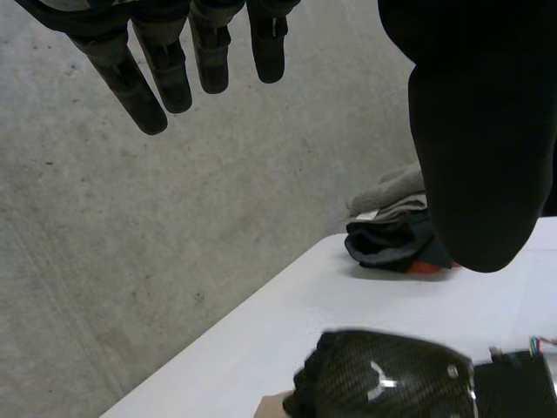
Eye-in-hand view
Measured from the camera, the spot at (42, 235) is 55 cm away.
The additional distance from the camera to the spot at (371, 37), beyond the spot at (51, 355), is 72 cm.
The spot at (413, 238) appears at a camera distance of 57 cm.
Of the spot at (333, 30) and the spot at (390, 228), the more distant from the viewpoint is the spot at (333, 30).
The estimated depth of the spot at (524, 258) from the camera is 52 cm.
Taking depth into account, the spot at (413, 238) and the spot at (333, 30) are 85 cm apart.
